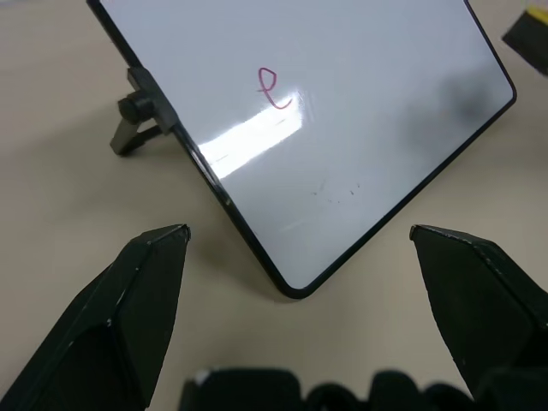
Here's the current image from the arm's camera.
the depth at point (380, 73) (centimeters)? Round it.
It's 22 centimeters away.
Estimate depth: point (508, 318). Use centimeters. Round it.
Approximately 6 centimeters.
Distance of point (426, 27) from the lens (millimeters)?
It's 254 millimeters away.
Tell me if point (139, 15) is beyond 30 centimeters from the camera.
No.
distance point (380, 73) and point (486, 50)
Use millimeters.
Close to 134 millimeters.
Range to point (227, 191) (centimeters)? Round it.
Looks like 16 centimeters.
